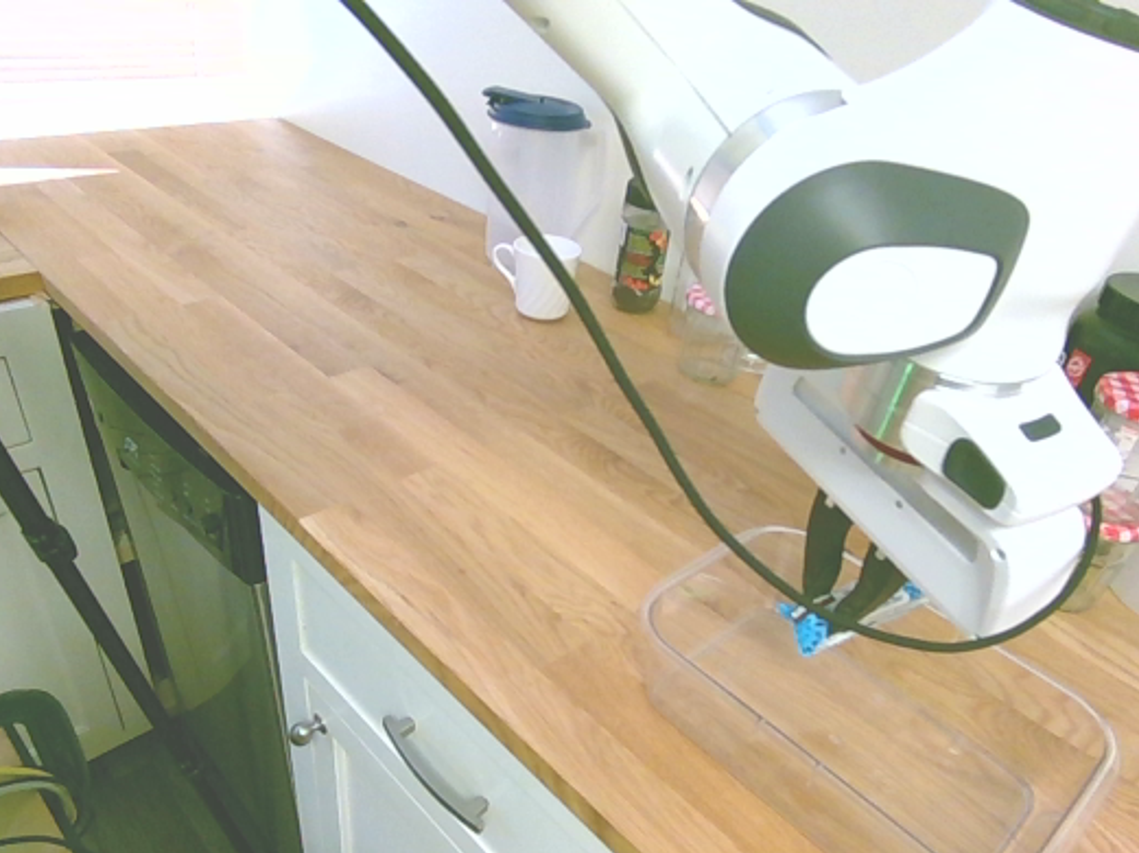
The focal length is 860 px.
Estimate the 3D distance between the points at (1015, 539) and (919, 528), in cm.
6.2
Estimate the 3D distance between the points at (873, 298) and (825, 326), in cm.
1.9
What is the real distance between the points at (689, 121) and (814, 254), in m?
0.104
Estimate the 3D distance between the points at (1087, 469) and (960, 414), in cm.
5.8
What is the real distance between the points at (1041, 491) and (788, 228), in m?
0.164
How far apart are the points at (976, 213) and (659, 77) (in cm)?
14.7
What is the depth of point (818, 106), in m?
0.314
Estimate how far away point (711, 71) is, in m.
0.359
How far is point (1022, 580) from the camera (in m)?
0.382
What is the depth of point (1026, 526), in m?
0.365
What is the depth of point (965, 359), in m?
0.363
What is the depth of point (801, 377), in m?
0.485
